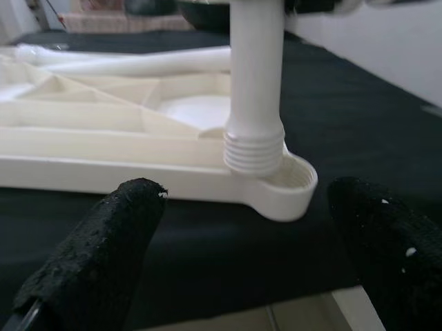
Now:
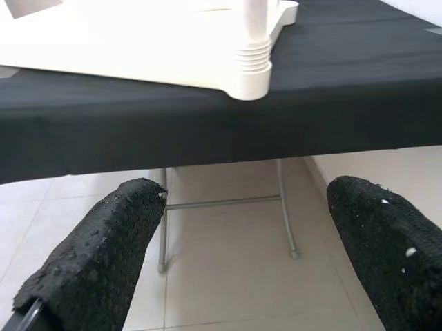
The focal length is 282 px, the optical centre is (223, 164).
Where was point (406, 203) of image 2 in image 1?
on the gripper
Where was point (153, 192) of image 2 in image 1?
on the gripper
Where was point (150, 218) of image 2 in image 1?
on the gripper
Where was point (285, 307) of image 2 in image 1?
out of view
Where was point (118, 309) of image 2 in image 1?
on the gripper
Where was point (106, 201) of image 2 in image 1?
on the gripper
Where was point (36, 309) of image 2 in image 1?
on the gripper
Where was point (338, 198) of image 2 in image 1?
on the gripper
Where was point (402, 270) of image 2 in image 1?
on the gripper
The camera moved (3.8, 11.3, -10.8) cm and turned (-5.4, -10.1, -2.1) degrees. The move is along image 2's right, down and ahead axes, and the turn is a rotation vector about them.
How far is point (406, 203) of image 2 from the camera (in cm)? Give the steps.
In image 1: it moves with the camera, so can't triangulate
Depth by eye ≈ 7.3 cm
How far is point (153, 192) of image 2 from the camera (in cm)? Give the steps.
In image 1: it moves with the camera, so can't triangulate
Depth by eye ≈ 9.5 cm
